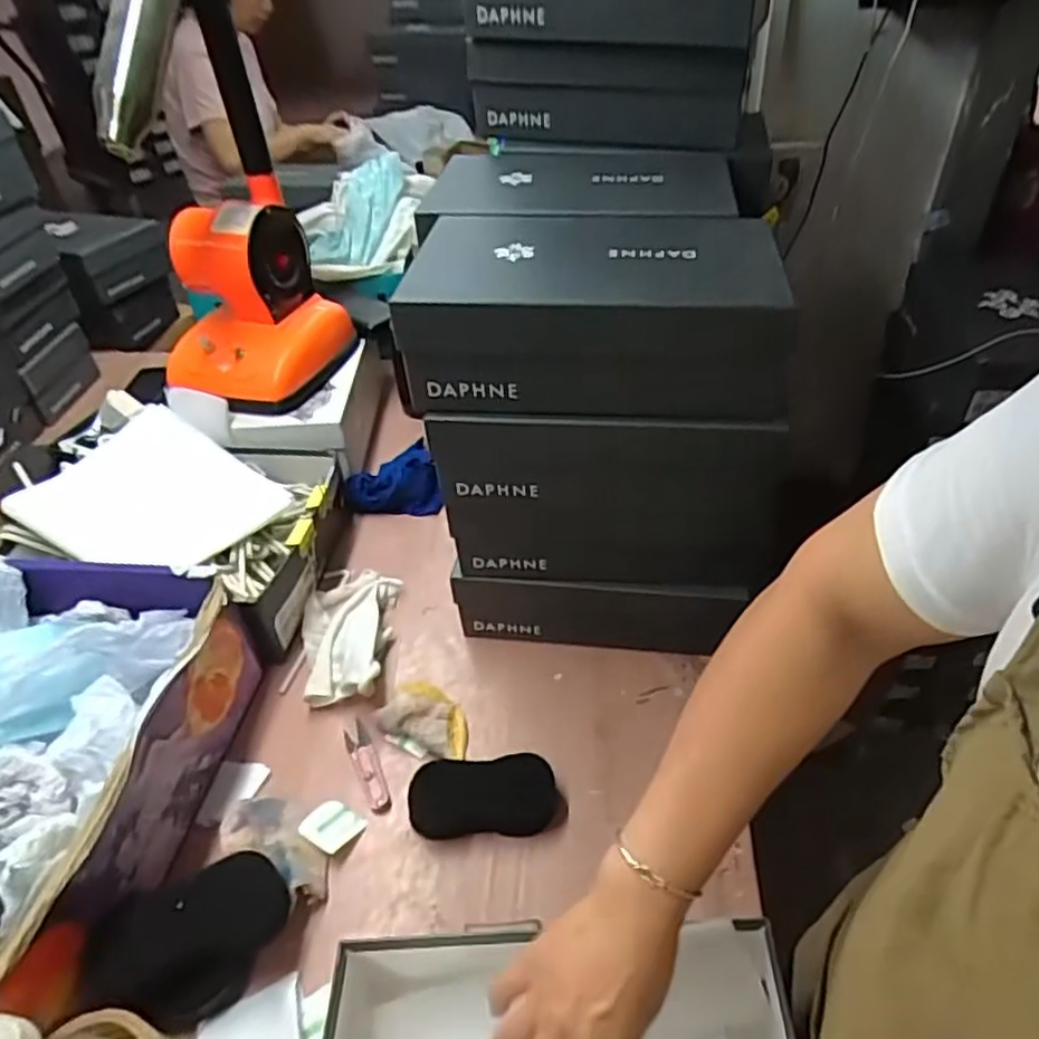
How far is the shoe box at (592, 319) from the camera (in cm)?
62.8
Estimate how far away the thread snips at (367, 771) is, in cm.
69.1
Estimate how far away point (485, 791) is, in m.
0.639
